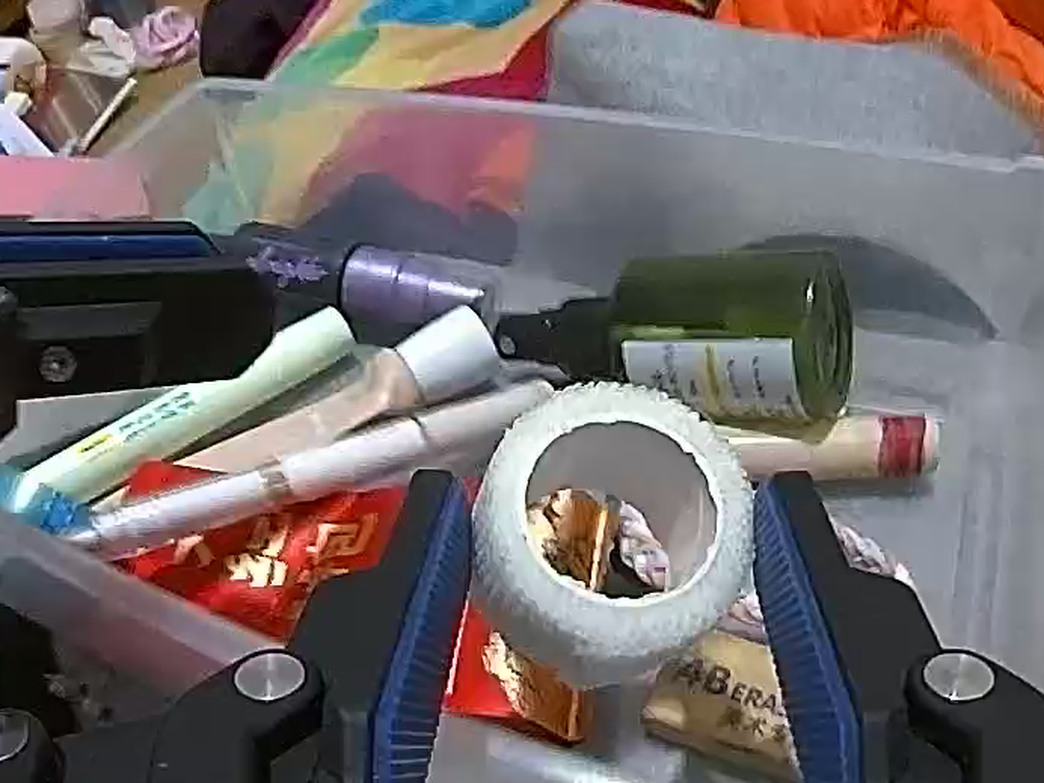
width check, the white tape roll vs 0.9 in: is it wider yes
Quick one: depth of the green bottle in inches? 8.3 in
